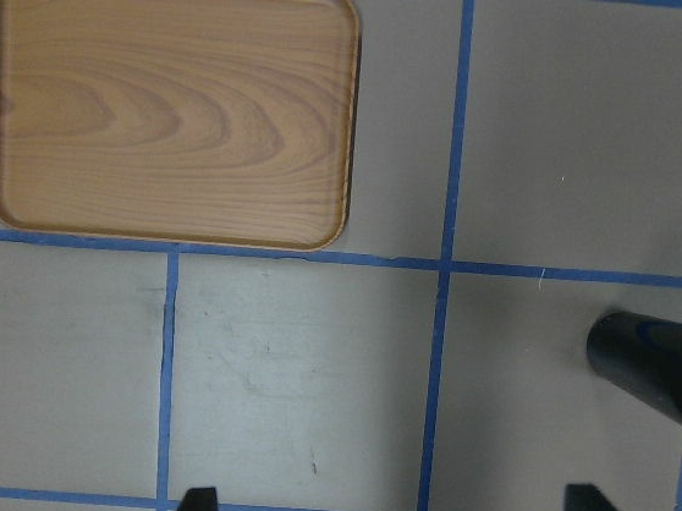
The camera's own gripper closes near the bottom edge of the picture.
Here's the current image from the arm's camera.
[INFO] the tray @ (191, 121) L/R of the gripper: Left.
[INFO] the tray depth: 48.7 centimeters.
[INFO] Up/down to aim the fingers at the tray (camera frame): Up.
